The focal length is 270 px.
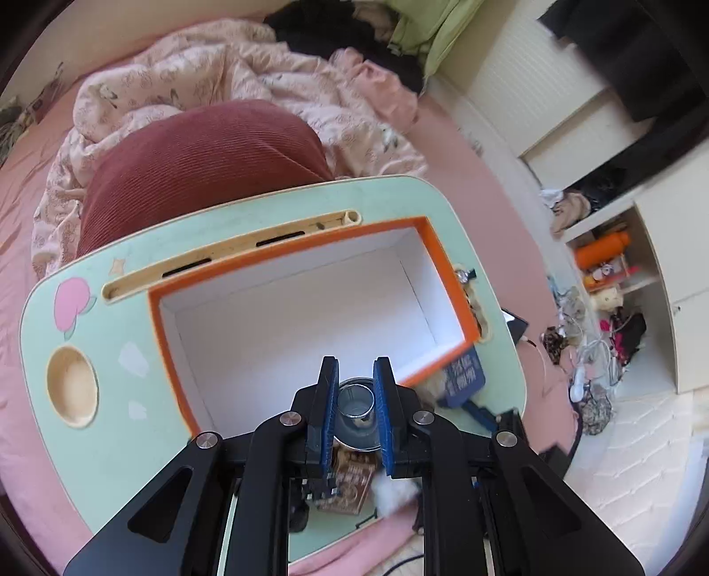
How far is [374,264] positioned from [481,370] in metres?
0.175

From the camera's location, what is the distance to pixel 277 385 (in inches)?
8.98

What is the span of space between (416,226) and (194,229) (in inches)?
9.28

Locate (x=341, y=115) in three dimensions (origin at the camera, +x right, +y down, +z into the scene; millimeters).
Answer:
(-17, -348, 434)

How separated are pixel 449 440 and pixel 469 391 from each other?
248mm

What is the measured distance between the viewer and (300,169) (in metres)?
0.284

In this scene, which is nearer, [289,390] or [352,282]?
[289,390]

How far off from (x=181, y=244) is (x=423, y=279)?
0.259m

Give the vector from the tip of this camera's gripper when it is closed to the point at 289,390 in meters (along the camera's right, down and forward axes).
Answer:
(-0.054, 0.047, 0.099)

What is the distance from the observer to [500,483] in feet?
0.149

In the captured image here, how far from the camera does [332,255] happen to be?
26.2 centimetres

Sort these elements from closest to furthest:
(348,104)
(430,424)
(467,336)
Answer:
(430,424) → (467,336) → (348,104)

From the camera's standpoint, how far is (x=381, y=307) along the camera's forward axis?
0.917 ft

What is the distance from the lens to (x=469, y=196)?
64.0 centimetres

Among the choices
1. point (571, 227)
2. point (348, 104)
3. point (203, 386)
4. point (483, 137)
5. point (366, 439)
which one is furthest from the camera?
point (483, 137)

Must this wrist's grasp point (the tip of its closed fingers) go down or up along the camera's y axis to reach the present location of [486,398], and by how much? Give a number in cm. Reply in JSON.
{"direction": "down", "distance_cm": 9.2}

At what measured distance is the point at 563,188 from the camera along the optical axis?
61.1 centimetres

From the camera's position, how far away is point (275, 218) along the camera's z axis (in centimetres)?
27.5

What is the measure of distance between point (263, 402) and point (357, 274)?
0.156 m

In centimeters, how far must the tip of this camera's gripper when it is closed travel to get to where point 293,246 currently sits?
13.0

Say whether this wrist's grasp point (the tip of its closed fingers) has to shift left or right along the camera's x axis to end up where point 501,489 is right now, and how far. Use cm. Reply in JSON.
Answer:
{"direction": "right", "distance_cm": 3.5}

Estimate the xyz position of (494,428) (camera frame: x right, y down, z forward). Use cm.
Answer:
(17.4, 15.6, 26.9)

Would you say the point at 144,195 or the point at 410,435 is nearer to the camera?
the point at 410,435

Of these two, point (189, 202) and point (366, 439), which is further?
point (189, 202)

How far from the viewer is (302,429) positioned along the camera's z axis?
2.80 inches

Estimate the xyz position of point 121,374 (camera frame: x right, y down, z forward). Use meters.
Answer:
(-0.242, 0.080, 0.205)

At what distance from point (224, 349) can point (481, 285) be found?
32.0cm
